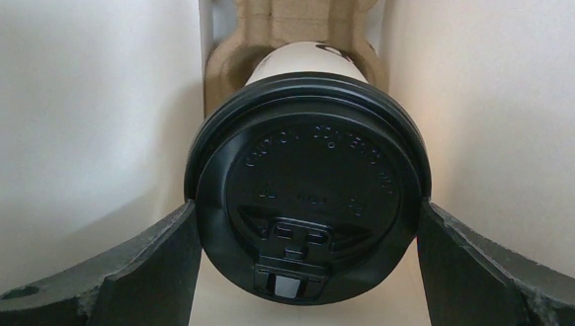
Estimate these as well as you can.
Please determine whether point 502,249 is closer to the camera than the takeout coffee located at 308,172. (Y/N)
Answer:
Y.
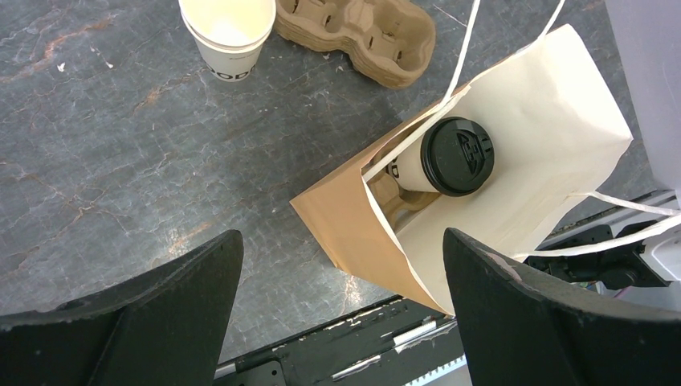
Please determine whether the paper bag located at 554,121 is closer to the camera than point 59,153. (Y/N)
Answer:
Y.
